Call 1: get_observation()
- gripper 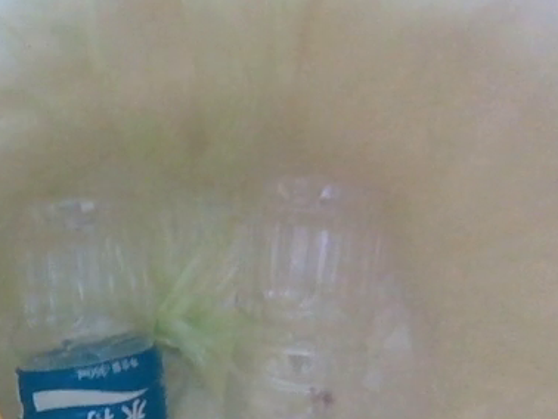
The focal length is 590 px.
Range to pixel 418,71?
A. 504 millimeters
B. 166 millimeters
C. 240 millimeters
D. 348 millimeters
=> B
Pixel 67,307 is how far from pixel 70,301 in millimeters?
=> 3 millimeters
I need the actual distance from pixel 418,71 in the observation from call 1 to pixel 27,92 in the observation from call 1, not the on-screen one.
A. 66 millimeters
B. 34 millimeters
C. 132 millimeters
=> C
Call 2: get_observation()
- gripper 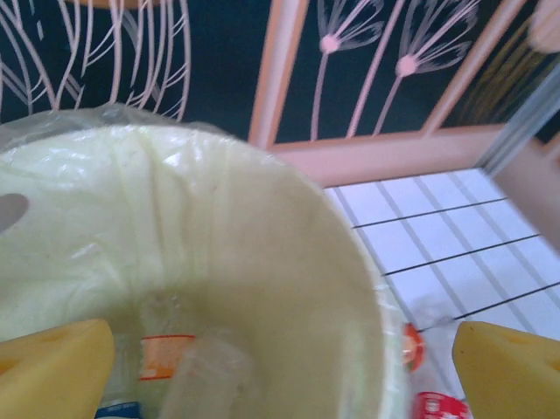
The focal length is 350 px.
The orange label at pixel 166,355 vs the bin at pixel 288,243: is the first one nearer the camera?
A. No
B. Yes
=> A
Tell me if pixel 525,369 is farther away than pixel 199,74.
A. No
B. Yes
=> A
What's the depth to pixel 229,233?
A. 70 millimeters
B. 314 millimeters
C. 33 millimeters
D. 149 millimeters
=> B
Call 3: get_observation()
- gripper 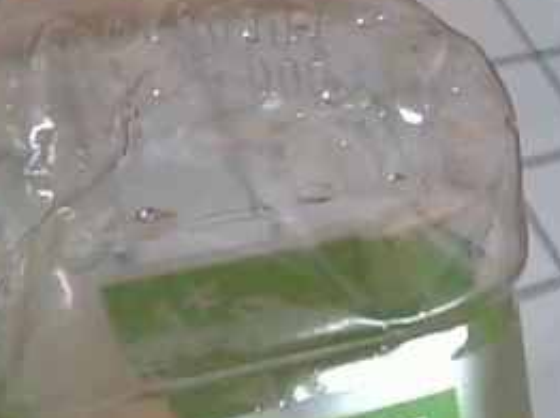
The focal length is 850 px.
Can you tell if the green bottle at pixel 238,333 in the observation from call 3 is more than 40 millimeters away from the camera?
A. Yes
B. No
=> A
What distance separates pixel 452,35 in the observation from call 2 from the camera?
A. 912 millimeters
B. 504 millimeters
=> B
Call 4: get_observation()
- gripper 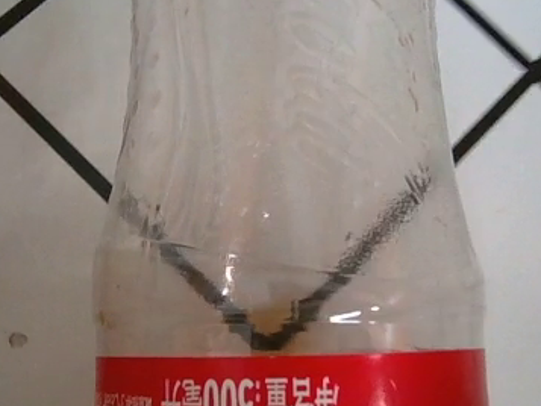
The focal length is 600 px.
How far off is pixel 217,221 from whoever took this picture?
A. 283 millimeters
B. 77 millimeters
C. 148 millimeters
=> B
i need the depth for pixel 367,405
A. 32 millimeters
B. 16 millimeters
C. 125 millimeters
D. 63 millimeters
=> D
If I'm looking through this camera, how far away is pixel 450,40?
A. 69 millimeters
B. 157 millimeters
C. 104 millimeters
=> B
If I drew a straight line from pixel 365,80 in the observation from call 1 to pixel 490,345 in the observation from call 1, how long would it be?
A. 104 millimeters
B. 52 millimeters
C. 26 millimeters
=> A
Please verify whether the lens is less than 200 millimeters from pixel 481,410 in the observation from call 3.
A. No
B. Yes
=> B
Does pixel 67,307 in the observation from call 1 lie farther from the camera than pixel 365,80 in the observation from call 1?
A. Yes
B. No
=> A
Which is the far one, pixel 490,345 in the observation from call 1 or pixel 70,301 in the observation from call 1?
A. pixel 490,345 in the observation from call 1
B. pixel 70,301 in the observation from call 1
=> B
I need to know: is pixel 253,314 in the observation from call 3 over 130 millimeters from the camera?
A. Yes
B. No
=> B
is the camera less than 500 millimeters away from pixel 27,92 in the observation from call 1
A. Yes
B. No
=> A
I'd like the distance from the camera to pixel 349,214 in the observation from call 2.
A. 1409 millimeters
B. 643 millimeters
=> B
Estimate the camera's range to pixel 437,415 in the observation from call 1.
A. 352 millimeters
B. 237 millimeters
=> B
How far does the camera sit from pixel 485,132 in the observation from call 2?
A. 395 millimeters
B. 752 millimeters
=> B
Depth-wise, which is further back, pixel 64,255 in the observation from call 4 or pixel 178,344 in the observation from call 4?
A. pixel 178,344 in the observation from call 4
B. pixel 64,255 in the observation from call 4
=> B
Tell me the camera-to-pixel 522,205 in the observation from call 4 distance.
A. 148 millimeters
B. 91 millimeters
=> A
